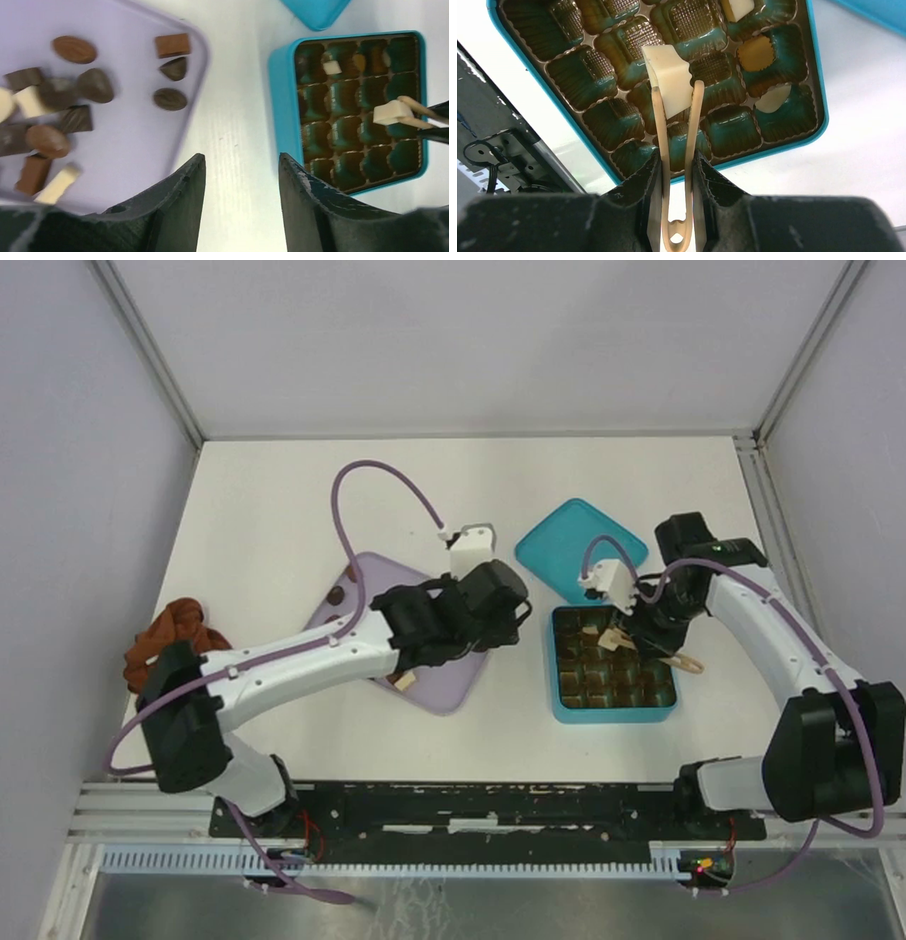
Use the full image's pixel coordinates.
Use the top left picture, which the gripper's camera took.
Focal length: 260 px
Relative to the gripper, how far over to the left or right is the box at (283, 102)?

That's 4.5 centimeters to the right.

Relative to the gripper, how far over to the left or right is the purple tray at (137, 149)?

That's 11.3 centimeters to the left.

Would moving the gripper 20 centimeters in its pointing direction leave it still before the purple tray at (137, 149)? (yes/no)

No.

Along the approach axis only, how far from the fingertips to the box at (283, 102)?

That'd be 12.0 centimeters.

